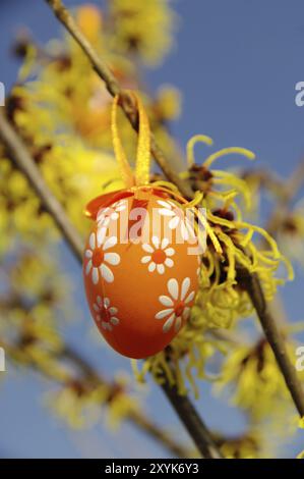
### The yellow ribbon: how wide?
0.4 inches

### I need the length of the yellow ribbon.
1.0 inches

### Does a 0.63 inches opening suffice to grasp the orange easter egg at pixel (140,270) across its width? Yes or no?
no

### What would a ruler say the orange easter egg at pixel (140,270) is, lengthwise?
1.7 inches

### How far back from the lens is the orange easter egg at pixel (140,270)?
10.6 inches

